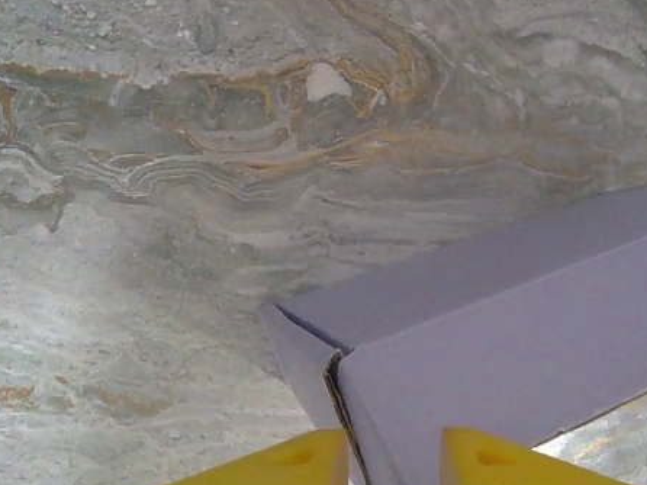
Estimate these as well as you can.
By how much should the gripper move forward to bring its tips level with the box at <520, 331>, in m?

0.05 meters forward.

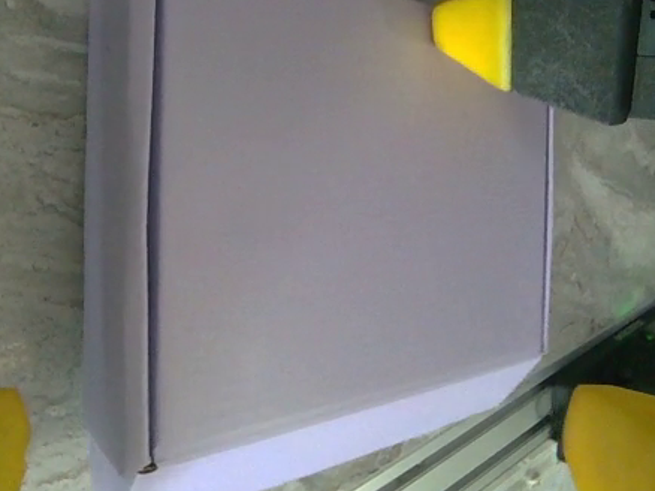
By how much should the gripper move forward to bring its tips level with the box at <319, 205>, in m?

0.10 meters forward.

